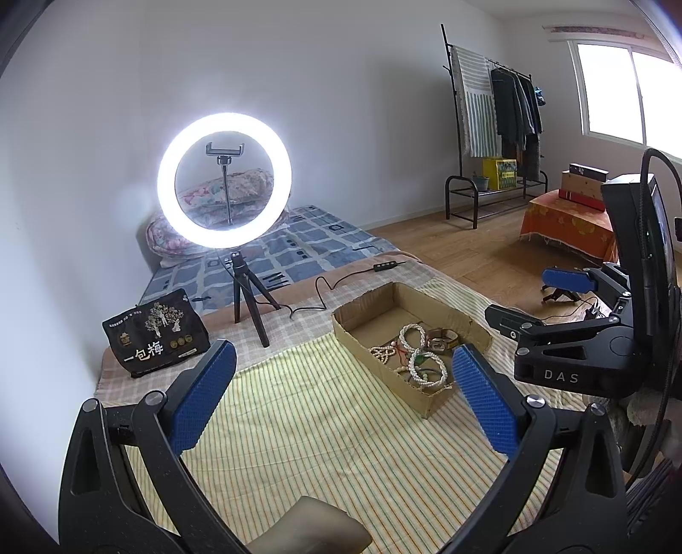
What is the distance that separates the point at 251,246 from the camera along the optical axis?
1143 millimetres

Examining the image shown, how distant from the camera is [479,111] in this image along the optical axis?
160.0cm

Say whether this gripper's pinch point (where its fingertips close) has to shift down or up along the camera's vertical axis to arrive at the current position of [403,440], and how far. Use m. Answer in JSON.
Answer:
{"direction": "down", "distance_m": 0.200}

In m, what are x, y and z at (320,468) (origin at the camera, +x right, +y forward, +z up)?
(-0.028, 0.272, -0.264)

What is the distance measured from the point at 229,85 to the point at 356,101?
2.968ft

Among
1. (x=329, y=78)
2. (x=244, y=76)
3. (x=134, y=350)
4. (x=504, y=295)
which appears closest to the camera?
(x=134, y=350)

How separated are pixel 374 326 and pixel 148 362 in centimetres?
50.6

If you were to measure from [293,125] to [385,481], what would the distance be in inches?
71.19

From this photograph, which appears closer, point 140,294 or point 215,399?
point 215,399

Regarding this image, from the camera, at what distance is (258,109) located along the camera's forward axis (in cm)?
139.6

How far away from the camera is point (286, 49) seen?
4.202 ft

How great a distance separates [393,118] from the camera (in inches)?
70.11

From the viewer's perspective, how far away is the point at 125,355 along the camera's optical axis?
0.408 metres

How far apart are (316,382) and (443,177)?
7.373 ft

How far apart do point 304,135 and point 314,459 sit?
1753mm

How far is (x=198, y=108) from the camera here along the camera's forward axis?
123.2 cm

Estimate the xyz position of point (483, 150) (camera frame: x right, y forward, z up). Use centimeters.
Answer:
(114.1, 174.2, 95.4)

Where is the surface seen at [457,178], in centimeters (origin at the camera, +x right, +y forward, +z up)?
(88.8, 179.8, 69.6)

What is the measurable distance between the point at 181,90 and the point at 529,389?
2.021 m

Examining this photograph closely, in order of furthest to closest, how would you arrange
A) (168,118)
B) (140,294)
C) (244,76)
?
(244,76), (168,118), (140,294)

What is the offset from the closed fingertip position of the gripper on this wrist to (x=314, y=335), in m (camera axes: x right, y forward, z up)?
(-0.057, 0.401, -0.103)

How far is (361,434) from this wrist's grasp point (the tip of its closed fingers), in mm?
272

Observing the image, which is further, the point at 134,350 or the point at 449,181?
the point at 449,181

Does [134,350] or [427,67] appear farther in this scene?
[427,67]

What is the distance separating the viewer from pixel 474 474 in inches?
8.77

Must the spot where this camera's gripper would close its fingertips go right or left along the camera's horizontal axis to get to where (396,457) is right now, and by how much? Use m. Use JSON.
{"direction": "right", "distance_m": 0.072}

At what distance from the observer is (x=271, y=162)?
1.450ft
